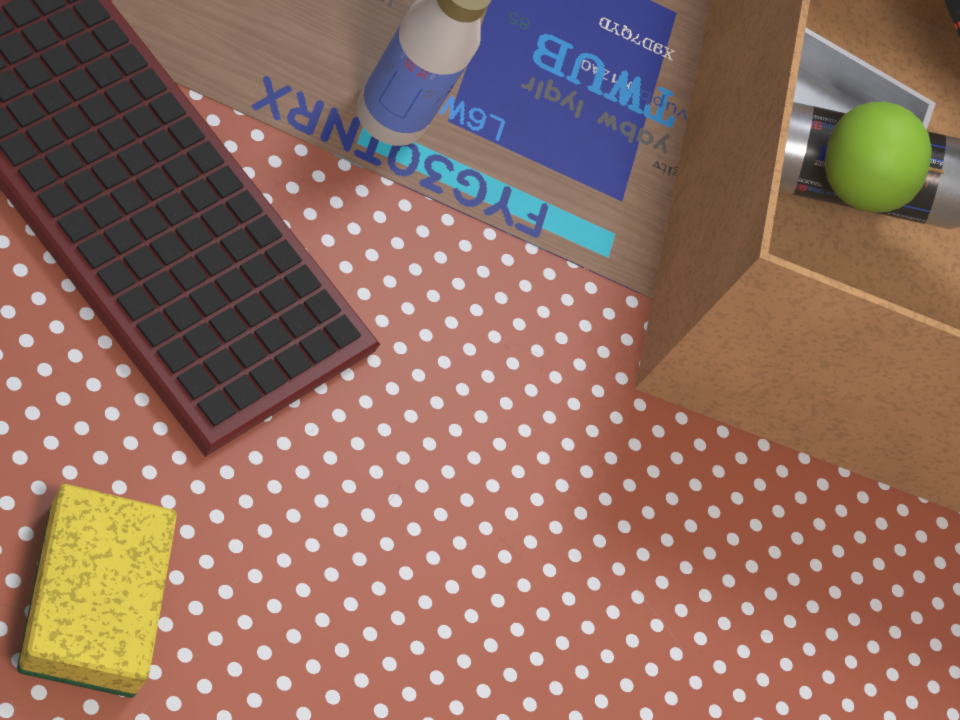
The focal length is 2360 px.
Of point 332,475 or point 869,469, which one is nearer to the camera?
point 332,475

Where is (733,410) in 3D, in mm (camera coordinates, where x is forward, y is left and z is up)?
(1443, -155, -31)

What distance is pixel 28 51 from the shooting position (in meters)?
1.378

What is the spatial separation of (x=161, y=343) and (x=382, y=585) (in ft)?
0.605

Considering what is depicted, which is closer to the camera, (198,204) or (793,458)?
(198,204)

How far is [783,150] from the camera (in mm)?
1345

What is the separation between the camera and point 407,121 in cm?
143.8

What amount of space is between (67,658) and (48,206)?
27.5 centimetres

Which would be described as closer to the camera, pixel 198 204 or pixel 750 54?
pixel 198 204

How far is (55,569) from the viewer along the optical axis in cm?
122.6

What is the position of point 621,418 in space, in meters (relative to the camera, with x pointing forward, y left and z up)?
(1.433, -0.086, -0.036)

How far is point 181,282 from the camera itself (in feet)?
4.416

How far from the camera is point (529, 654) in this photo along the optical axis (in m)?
1.339

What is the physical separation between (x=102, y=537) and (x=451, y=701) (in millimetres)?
217

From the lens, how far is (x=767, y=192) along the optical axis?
133.3cm

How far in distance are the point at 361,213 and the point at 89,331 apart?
194mm

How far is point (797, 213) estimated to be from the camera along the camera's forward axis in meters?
1.550

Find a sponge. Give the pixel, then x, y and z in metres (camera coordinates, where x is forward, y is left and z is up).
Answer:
[97,591], at (1.229, 0.199, -0.121)
